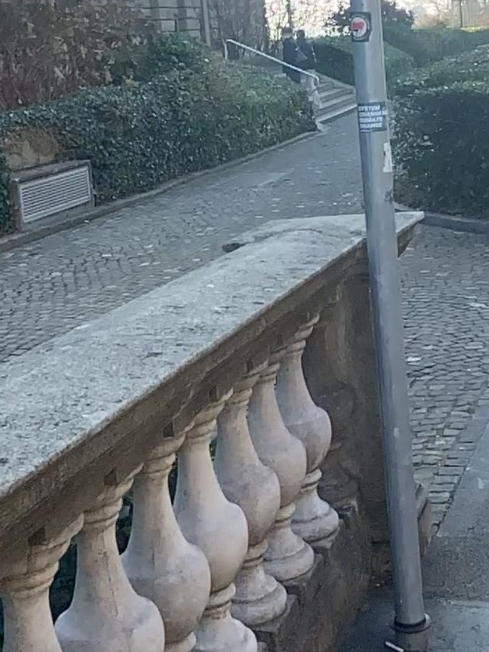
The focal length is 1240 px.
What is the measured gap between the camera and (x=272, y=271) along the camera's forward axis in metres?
2.83

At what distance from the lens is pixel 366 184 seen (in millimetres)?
3117

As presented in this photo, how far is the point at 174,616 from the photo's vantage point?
2.52 meters

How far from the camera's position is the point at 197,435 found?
2.57 meters

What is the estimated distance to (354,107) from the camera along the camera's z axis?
2995mm

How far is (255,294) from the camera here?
2.66 m

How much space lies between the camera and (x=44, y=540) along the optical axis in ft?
5.83

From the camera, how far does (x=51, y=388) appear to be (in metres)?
1.95
